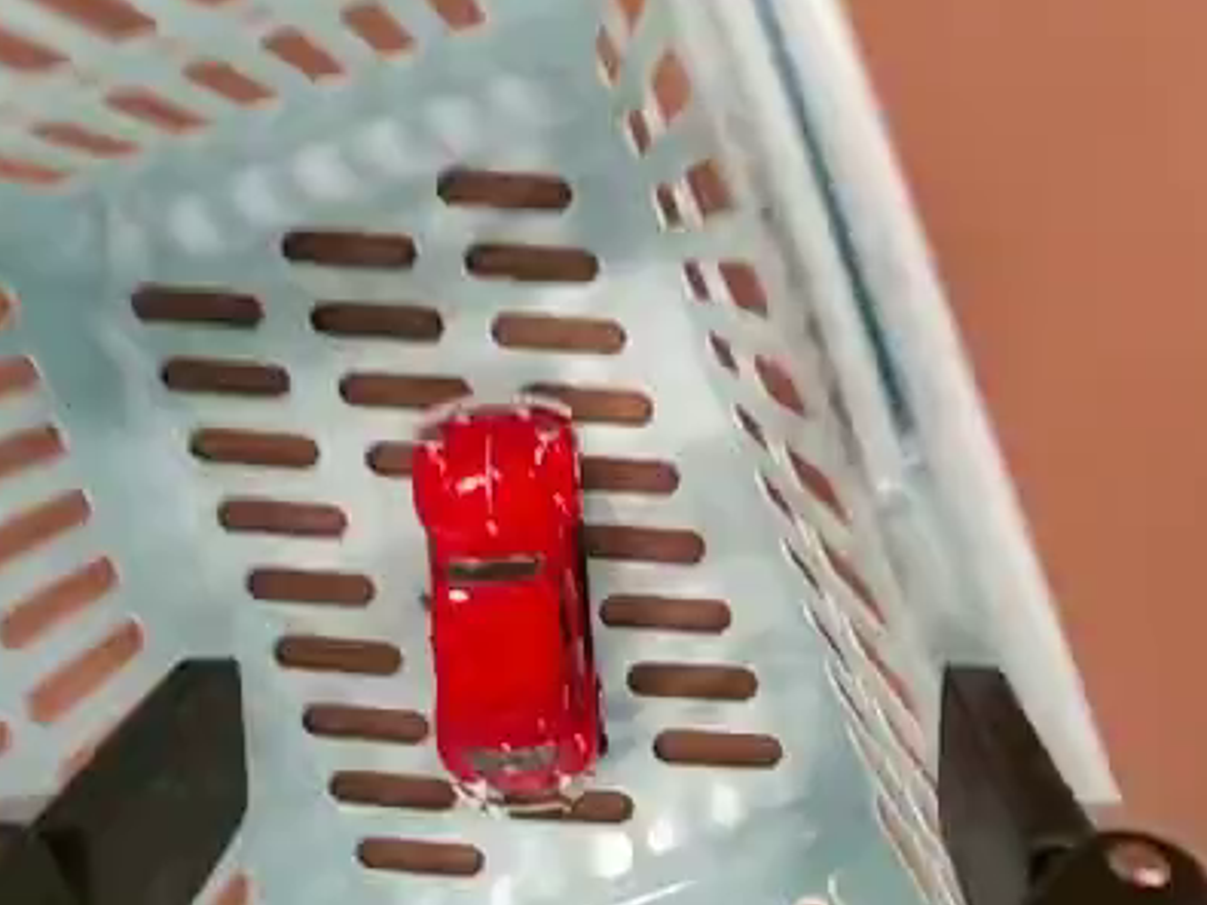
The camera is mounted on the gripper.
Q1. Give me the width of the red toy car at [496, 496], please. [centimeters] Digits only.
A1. 4.1

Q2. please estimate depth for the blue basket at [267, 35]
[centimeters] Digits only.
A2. 26.8

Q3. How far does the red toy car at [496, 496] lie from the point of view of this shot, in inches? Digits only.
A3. 12.1

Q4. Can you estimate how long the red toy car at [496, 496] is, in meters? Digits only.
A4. 0.104

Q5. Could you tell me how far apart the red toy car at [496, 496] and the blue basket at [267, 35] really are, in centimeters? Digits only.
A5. 12.7

